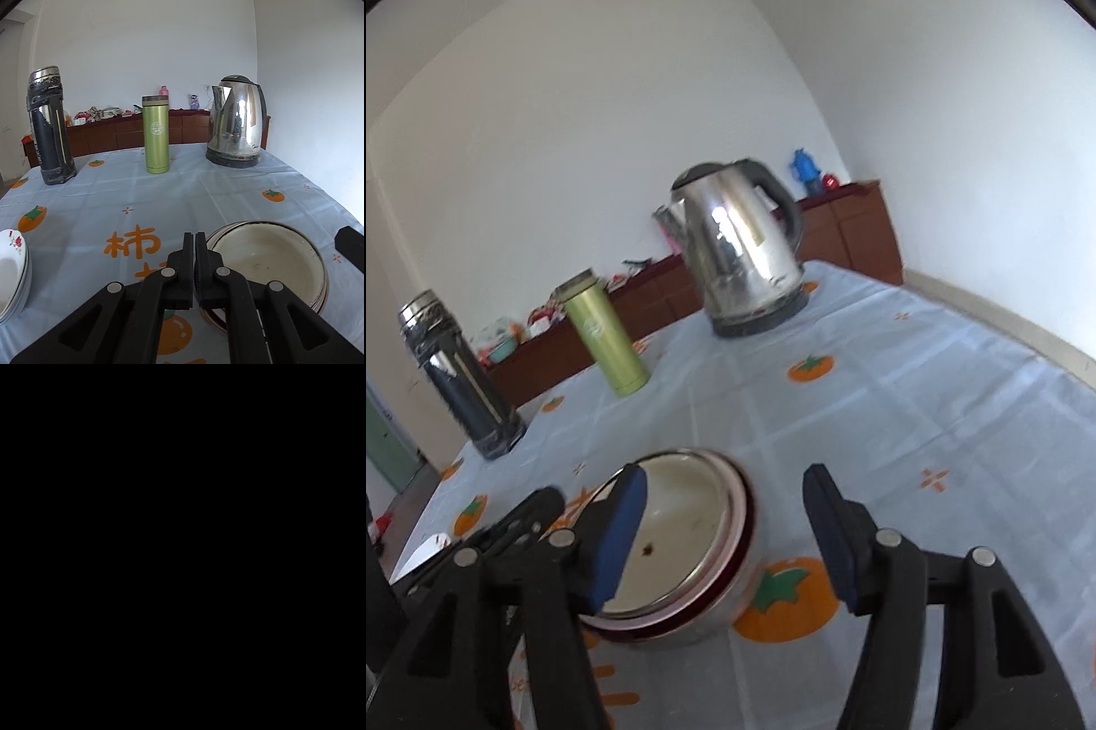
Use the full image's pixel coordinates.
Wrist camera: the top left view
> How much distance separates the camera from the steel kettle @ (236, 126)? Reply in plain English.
The camera is 41.6 centimeters from the steel kettle @ (236, 126).
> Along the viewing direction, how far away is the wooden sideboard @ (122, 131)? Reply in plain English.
It's roughly 195.5 centimeters from the lens.
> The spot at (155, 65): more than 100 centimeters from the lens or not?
Yes
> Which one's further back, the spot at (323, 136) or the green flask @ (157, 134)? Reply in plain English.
The more distant is the spot at (323, 136).
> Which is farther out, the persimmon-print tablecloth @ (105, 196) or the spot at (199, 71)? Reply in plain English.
The spot at (199, 71) is further away.
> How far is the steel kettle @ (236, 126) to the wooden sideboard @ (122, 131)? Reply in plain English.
approx 182.6 centimeters
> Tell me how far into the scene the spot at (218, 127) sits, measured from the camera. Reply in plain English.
I'd say 44.0 centimeters.
